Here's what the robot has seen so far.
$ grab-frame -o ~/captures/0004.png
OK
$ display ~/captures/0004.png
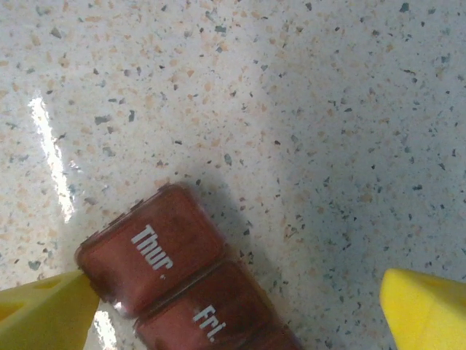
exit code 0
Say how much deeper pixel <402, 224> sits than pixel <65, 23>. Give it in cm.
2.6 cm
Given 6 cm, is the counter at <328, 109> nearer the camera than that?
no
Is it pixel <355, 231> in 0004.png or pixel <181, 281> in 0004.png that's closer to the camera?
pixel <181, 281> in 0004.png
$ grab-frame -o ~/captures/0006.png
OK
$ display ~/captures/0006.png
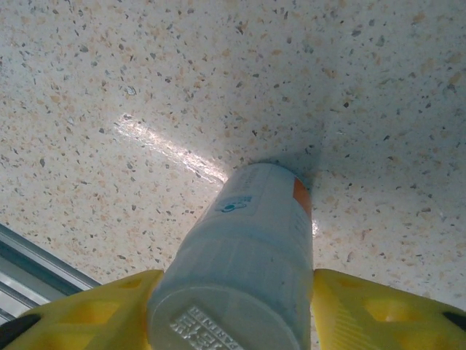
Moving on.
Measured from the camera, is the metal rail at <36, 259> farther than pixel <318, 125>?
yes
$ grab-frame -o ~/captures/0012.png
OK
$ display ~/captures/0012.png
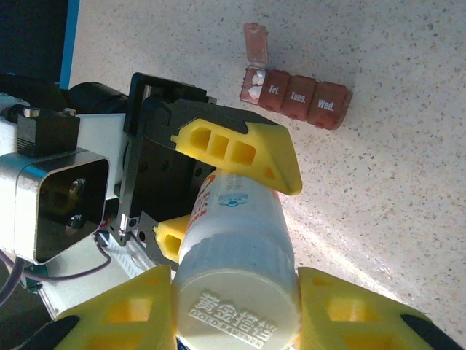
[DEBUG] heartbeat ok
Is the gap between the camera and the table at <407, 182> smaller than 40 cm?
yes
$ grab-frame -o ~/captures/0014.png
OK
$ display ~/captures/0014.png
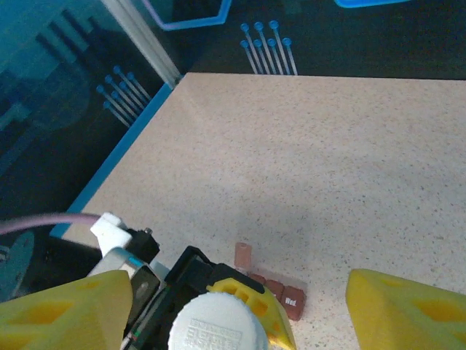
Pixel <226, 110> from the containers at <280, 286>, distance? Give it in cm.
43.7 cm
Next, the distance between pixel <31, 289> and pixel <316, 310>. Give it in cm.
32.4 cm
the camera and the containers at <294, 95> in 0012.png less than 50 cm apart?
yes
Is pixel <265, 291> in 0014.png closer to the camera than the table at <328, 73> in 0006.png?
no
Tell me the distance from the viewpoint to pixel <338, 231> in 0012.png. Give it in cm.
28.3 cm
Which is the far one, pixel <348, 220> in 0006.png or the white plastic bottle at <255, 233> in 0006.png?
pixel <348, 220> in 0006.png
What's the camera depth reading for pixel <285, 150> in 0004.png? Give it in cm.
11.1 cm
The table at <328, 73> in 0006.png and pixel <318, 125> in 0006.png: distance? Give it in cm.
2.1 cm
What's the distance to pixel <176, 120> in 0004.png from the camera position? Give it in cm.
10.4 cm
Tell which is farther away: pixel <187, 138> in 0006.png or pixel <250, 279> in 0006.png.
pixel <187, 138> in 0006.png
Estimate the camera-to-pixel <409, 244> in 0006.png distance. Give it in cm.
13.1 cm
